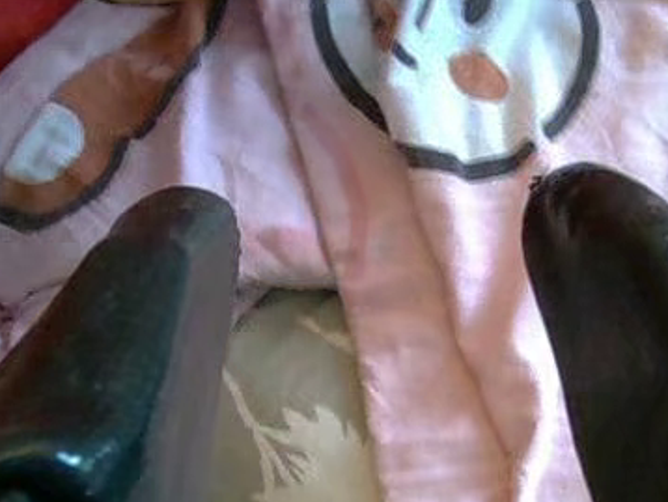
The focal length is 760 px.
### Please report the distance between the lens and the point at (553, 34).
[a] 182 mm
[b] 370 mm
b

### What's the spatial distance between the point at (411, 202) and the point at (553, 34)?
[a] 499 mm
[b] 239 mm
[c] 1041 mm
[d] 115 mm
d

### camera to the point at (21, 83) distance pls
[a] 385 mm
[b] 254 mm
a

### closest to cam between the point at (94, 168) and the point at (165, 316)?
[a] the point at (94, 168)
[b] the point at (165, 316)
b

